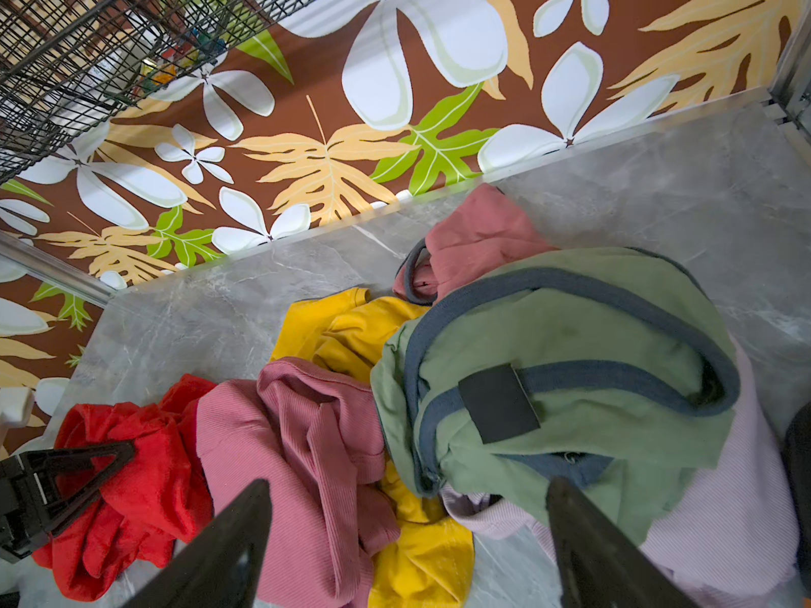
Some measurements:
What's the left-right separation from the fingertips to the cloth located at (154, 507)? My estimate is 26.1 centimetres left.
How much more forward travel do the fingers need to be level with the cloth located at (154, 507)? Around 17.0 centimetres to go.
